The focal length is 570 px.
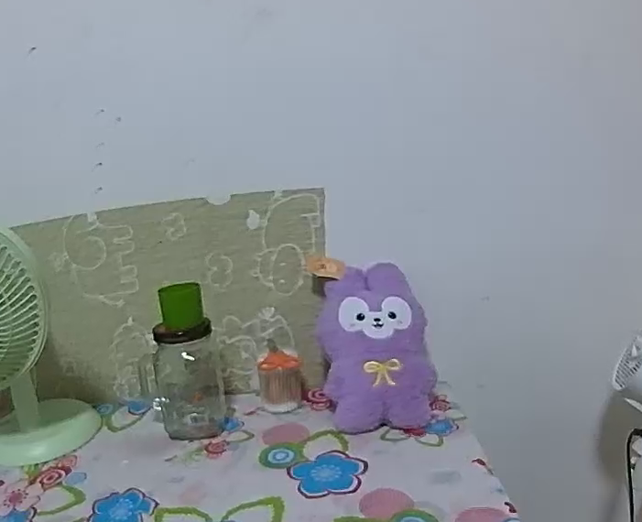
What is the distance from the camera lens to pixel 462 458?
0.570 metres

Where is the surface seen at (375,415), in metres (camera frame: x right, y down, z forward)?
(0.065, 0.179, 0.643)

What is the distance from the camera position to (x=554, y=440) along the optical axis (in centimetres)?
82.3

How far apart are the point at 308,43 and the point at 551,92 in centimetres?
33.9

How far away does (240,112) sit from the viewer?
729mm

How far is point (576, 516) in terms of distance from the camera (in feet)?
2.784

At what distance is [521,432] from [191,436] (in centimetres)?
50.7

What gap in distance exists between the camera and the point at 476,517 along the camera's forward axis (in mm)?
464

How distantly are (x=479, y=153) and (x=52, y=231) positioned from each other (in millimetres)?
600

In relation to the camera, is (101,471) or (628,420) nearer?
(101,471)

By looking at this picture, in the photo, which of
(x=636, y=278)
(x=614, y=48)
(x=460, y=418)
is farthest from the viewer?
(x=636, y=278)

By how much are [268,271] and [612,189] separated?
51.9 centimetres

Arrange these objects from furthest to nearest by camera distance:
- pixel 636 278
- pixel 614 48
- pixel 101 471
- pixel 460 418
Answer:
pixel 636 278 > pixel 614 48 > pixel 460 418 > pixel 101 471

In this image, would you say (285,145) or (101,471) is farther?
(285,145)

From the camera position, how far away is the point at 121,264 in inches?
29.81

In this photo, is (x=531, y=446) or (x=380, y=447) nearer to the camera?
(x=380, y=447)

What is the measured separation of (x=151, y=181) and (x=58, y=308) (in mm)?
231

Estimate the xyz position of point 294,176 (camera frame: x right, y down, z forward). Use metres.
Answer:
(-0.034, -0.114, 0.747)

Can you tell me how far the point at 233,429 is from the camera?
0.671m

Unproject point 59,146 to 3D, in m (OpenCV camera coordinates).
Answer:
(-0.357, -0.177, 0.722)

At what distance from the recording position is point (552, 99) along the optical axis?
73.9 cm

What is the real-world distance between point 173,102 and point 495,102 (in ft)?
1.402

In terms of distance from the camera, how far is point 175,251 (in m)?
0.758
